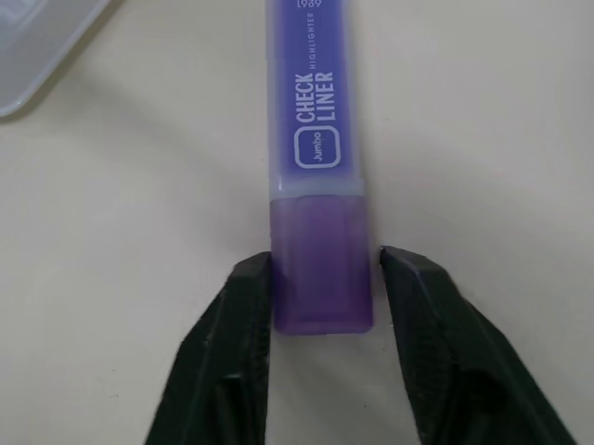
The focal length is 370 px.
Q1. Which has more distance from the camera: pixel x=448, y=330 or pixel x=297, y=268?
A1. pixel x=297, y=268

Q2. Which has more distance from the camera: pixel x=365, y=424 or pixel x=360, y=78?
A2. pixel x=360, y=78

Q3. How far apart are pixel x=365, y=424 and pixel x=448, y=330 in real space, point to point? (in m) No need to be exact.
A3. 0.05 m

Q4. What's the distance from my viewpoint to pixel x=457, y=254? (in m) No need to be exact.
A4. 0.11 m

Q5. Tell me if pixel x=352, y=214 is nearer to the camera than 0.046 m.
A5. no

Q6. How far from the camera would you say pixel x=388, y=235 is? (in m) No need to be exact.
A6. 0.11 m

